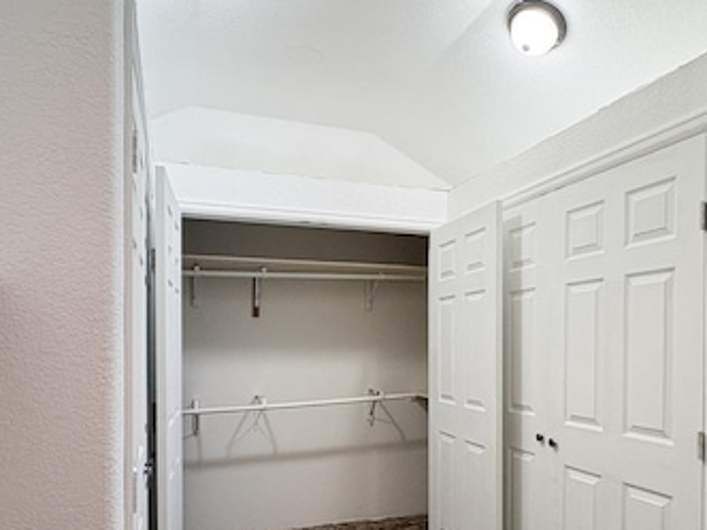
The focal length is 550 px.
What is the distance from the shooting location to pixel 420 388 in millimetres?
4065

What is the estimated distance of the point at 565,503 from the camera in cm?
211

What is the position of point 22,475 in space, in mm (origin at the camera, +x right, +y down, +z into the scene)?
(-544, 355, 883)

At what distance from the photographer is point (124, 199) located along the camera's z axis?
111cm

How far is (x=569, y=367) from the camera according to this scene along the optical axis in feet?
7.10

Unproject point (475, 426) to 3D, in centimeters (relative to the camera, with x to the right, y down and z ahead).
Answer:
(61, 82, 260)

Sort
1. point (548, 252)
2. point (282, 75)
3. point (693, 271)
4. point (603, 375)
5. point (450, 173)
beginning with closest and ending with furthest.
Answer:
point (693, 271), point (603, 375), point (548, 252), point (282, 75), point (450, 173)

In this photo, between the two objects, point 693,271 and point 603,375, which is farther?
point 603,375

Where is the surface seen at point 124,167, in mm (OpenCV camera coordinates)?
(-446, -176, 1148)

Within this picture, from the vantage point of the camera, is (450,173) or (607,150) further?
(450,173)

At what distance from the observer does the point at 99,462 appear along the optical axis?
91 centimetres

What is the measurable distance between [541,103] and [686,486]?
175cm

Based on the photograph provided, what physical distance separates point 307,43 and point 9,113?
5.91 ft

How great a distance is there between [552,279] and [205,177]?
6.14ft

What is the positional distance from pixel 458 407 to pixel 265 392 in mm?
1485

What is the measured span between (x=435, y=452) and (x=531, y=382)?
0.91 m

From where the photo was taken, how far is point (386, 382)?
4.00 metres

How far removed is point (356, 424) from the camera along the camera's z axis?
12.8ft

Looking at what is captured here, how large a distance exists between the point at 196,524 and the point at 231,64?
108 inches

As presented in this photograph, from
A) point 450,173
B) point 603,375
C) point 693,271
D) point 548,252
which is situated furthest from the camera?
point 450,173

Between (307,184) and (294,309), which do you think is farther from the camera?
(294,309)

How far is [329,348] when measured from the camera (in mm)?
3908

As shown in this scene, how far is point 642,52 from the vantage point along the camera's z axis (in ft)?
7.12
